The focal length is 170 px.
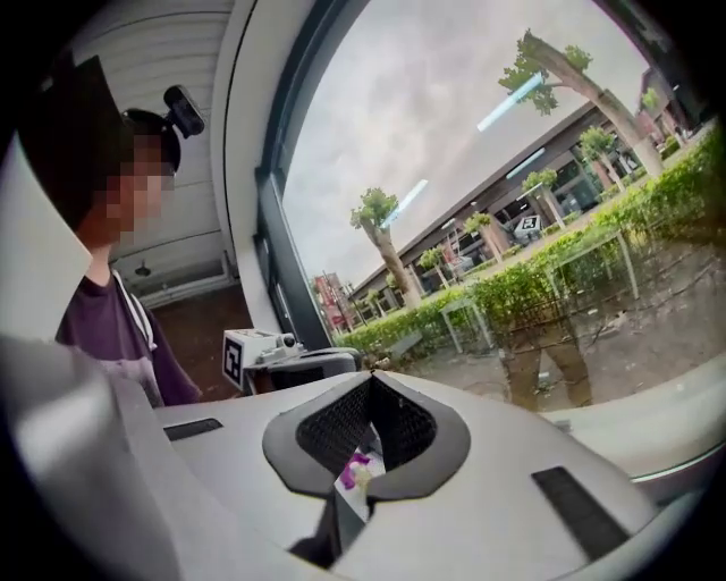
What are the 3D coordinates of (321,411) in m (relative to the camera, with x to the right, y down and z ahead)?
(-0.020, 0.056, 0.067)

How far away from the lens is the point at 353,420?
0.087 metres

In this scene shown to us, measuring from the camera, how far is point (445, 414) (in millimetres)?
55

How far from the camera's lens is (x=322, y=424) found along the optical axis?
6.8cm

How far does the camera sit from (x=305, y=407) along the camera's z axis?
0.065 meters

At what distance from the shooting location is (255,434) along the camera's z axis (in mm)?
43

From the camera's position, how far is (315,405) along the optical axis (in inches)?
2.69

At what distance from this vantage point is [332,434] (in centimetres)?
7.3

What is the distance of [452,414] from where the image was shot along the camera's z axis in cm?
5.5

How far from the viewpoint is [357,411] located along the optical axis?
91 millimetres

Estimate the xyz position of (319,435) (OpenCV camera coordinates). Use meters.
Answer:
(-0.022, 0.070, 0.065)
